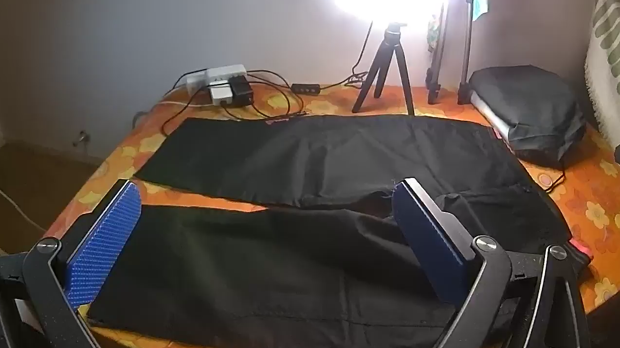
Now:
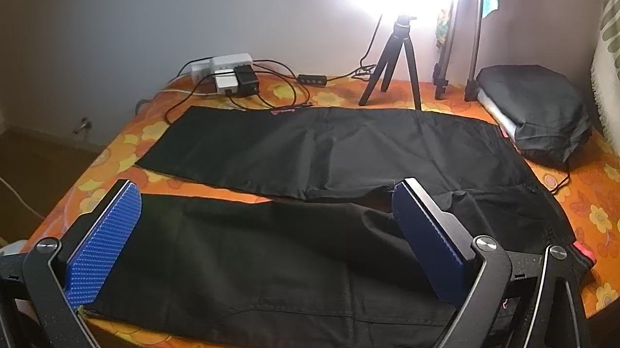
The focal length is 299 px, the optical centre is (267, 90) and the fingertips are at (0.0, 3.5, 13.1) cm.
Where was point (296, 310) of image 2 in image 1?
[295, 315]
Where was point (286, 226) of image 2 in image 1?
[284, 234]
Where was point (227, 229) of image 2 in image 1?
[225, 238]
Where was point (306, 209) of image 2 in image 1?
[303, 216]
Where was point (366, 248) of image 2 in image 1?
[361, 253]
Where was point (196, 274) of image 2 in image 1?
[198, 284]
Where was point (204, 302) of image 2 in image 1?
[206, 309]
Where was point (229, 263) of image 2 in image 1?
[229, 273]
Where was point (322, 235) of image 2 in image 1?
[320, 244]
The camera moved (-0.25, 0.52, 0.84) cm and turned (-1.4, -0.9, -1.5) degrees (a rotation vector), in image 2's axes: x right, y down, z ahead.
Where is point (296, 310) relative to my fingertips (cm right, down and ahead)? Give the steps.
Match in image 1: (295, 315)
Lens distortion: too large to triangulate
Depth by eye: about 21.3 cm
Right of the camera: about 2.6 cm
Down from the camera: about 19.8 cm
From the fingertips = (right, down, depth) - fingertips = (2.6, 19.8, 21.3) - (0.0, 3.5, 13.1) = (2.6, 16.3, 8.2) cm
Between the fingers? no
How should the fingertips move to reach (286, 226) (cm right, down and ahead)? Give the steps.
Match in image 1: (284, 234)
Lens distortion: too large to triangulate
Depth by eye: about 30.0 cm
Right of the camera: about 2.1 cm
Down from the camera: about 14.8 cm
From the fingertips = (right, down, depth) - fingertips = (2.1, 14.8, 30.0) - (0.0, 3.5, 13.1) = (2.1, 11.3, 16.9) cm
Between the fingers? no
